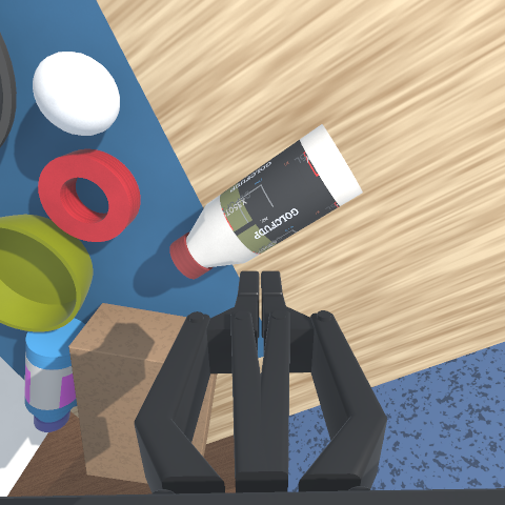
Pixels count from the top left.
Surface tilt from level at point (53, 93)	7°
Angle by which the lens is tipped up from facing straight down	29°
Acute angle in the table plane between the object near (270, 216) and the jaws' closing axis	35°
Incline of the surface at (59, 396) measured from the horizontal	38°
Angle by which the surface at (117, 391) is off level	0°
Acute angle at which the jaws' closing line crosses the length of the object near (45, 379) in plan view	70°
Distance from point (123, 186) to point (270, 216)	0.10 metres
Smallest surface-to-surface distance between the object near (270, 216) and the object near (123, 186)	0.03 metres
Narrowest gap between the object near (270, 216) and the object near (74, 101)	0.07 metres
